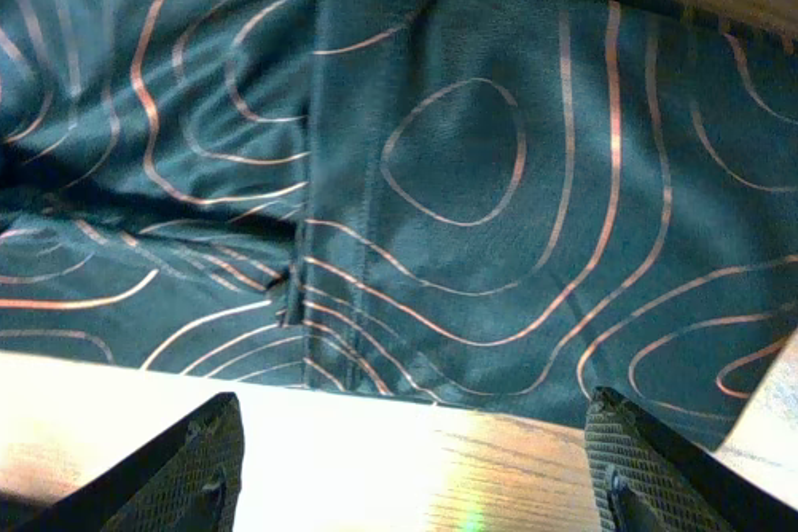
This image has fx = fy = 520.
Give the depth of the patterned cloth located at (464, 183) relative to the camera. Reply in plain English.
The camera's distance to the patterned cloth located at (464, 183) comes out to 160mm.
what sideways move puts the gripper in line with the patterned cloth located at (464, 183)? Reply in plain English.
The arm's lateral step to align the jaws with the patterned cloth located at (464, 183) is 16mm to the right.
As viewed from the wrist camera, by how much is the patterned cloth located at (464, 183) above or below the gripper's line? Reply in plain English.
To line the gripper up with the patterned cloth located at (464, 183) in its own frame, it must move 21mm up.
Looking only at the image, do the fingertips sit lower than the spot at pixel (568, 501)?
No.
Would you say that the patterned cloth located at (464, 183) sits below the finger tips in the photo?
No.
